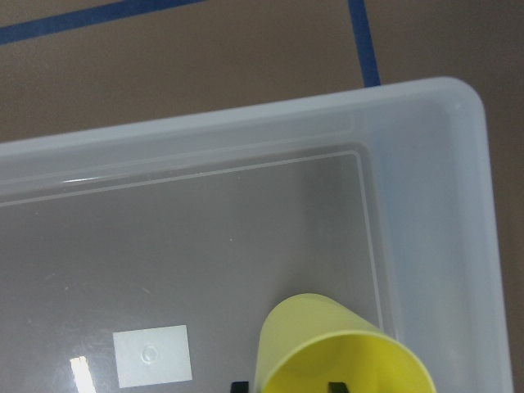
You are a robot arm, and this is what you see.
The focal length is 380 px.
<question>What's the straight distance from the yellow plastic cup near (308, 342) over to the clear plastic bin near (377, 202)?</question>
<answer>Just about 0.106 m.</answer>
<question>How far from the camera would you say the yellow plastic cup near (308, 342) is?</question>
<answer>It's roughly 0.162 m from the lens.</answer>
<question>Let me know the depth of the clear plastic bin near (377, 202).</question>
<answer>I'd say 0.234 m.</answer>
